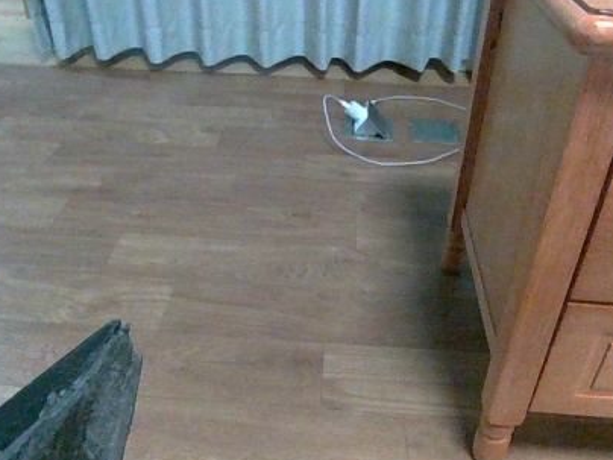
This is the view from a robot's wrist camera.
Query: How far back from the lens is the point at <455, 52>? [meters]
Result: 1.72
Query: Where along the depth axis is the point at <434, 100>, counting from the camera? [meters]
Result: 1.67
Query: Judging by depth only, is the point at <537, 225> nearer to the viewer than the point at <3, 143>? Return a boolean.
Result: True
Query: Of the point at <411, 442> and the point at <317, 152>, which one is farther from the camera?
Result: point at <317, 152>
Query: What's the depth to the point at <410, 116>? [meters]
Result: 1.58
